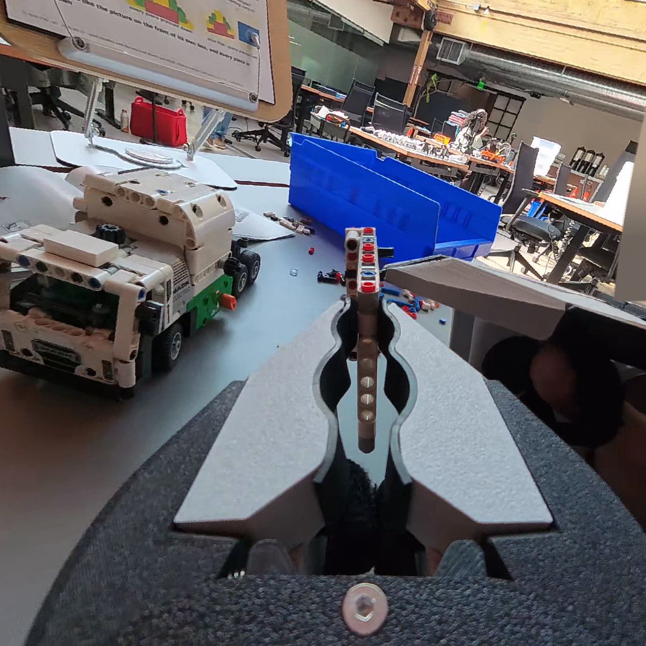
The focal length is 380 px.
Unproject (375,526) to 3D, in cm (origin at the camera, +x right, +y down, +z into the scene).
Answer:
(2.6, 9.7, 17.1)

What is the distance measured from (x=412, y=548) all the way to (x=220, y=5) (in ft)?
2.165

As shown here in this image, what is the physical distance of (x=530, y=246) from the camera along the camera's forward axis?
3099 mm

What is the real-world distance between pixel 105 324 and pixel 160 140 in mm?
4293

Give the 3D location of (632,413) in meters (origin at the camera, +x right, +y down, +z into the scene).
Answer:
(0.137, 0.040, 0.147)

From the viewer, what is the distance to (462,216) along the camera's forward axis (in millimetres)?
627

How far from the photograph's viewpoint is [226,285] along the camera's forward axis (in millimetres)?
305

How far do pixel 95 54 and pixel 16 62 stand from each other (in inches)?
64.75

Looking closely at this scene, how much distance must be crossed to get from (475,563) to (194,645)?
0.040 meters

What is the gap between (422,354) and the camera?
10.3 cm

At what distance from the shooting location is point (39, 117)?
133.51 inches

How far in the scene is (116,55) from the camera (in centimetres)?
46.4

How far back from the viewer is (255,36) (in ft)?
1.855

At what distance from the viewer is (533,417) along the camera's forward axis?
0.078 metres

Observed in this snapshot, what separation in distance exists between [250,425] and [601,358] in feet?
0.408

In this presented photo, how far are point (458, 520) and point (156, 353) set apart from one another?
0.216 metres

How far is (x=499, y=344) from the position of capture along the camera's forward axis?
0.464 feet

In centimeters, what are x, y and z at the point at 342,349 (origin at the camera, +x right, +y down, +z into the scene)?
(0.6, 0.8, 10.8)
